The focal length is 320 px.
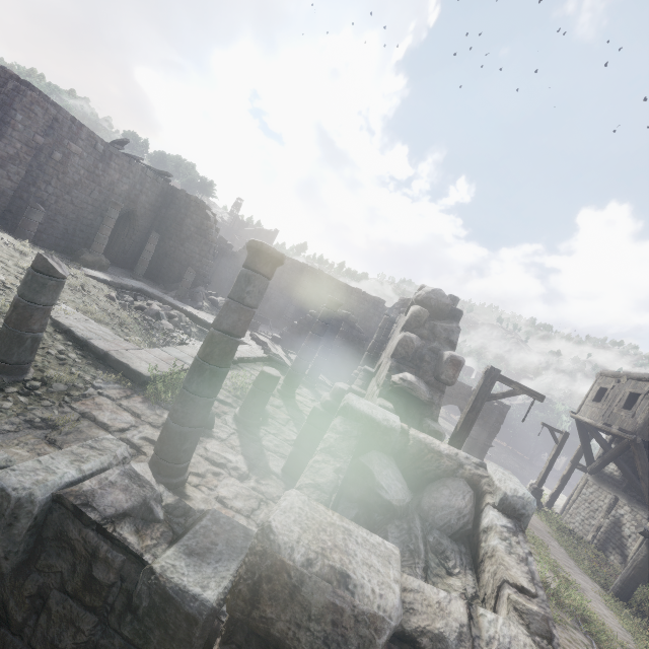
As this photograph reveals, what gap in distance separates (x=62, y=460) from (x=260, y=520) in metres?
3.82

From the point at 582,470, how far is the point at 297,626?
2662 centimetres

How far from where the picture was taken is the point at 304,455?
22.9 feet

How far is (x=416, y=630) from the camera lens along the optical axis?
132 centimetres

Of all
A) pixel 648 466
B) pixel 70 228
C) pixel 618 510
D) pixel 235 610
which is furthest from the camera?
pixel 70 228

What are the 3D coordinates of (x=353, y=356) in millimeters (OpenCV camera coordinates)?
(1898, 2098, 21312)

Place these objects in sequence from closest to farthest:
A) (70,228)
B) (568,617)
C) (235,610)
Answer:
(235,610) < (568,617) < (70,228)

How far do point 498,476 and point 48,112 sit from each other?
2197cm

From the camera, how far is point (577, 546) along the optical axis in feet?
48.6

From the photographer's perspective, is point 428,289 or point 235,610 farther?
point 428,289

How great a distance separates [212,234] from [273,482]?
20.8m

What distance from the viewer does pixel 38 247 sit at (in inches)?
529

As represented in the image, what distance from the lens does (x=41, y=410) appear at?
532cm

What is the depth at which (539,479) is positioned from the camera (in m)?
18.8

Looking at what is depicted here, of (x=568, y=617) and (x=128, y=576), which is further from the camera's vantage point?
(x=568, y=617)

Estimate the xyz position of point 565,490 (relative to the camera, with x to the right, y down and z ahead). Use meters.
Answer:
(41.42, 28.52, 55.81)

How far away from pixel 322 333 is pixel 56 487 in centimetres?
988

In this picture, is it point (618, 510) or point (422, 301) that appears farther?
point (618, 510)

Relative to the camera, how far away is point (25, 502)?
1871 millimetres

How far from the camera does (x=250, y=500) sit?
5.64 metres

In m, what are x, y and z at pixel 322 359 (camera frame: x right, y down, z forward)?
(-0.07, 1.63, 15.11)

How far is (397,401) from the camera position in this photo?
3814mm

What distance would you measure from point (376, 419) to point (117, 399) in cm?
639
